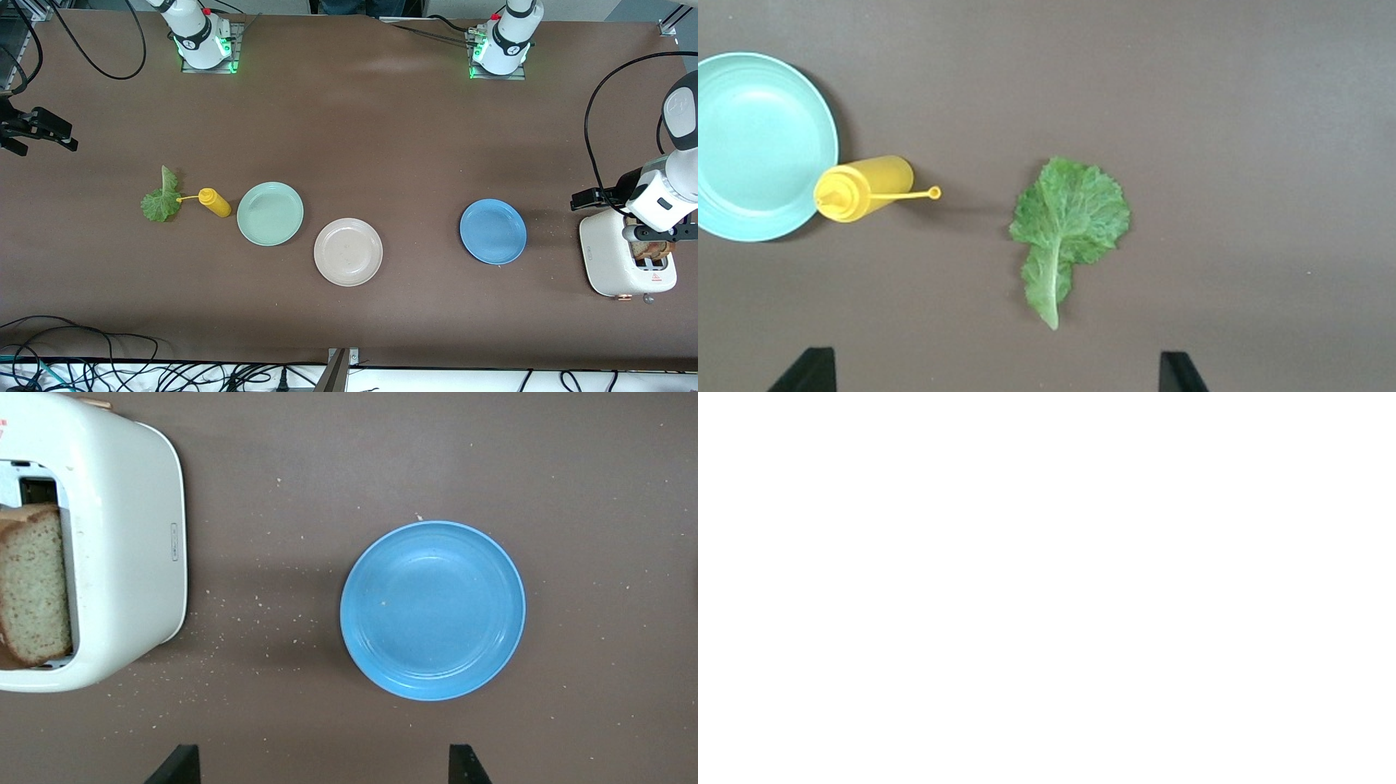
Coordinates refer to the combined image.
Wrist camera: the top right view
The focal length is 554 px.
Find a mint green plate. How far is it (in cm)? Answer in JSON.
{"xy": [744, 147], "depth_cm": 59.0}
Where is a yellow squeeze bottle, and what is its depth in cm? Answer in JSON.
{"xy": [862, 190], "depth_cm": 45.3}
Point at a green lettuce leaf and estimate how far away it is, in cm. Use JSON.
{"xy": [1067, 220], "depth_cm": 57.5}
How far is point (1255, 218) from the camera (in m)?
0.589
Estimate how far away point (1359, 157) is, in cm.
57.9
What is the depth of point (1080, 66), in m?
0.581
